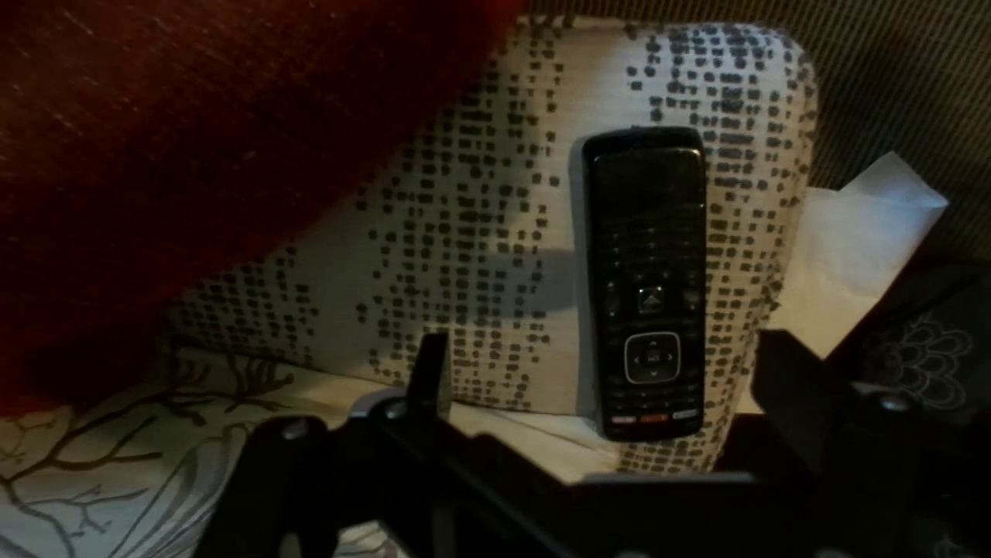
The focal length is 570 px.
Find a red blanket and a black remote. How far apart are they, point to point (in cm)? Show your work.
Red blanket: at (201, 113), depth: about 20.0 cm
Black remote: at (645, 161), depth: about 24.6 cm
Offset across the image: about 16.8 cm
Depth offset = 24.6 - 20.0 = 4.6 cm
Total distance = sqrt(offset across the image^2 + depth offset^2) = sqrt(16.8^2 + 4.6^2) = 17.4 cm
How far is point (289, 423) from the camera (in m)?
0.11
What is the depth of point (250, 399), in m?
0.31
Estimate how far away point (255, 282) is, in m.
0.29
